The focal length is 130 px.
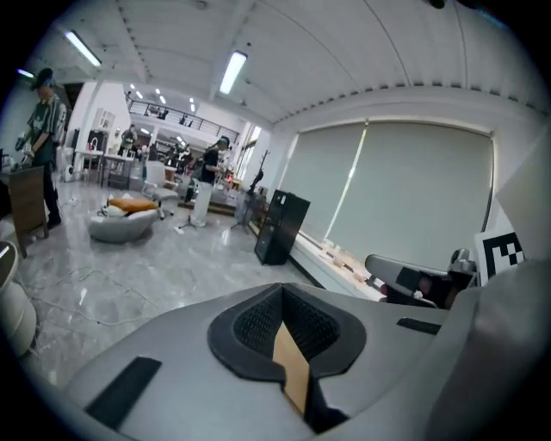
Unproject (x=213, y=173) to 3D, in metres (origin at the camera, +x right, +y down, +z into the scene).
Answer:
(-1.055, -0.720, 1.889)

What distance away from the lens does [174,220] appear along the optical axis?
1876 mm

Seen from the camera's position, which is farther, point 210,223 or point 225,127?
point 225,127

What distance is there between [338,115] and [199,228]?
305.2 cm

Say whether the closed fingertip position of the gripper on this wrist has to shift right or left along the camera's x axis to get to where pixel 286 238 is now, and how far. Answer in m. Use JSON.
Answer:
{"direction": "right", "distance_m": 0.078}

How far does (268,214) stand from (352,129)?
1916 mm

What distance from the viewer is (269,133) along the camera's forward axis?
3.405 m

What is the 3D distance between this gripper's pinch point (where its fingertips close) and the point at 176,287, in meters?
1.312

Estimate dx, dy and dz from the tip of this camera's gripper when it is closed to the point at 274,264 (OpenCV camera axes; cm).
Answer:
(-9.2, 62.5, 172.6)

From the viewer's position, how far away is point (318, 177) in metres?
2.165

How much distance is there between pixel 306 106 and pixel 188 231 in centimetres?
315.7

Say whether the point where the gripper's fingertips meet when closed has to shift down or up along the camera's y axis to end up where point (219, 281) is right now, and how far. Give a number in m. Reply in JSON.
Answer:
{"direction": "down", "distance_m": 0.585}

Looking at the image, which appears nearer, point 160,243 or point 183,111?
point 160,243

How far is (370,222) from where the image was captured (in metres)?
1.387

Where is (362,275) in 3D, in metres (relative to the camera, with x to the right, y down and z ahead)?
(1.038, 0.712, 1.397)

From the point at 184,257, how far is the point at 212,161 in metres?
1.450

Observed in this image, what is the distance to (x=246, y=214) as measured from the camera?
268.7 cm

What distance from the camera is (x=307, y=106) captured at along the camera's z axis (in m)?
2.099

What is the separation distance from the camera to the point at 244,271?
1.479 meters

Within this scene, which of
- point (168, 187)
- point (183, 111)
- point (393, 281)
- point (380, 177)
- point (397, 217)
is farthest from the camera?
point (183, 111)

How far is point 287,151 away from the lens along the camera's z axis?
286.9cm

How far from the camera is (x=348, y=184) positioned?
5.569ft

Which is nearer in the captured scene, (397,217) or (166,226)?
(397,217)

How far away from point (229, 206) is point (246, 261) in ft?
7.121

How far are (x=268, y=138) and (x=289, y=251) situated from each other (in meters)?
3.491

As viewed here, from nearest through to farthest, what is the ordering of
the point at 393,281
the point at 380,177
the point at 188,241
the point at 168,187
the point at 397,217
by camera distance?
the point at 393,281 → the point at 397,217 → the point at 380,177 → the point at 188,241 → the point at 168,187

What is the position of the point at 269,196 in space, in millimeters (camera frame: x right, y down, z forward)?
(-240, -519, 3067)
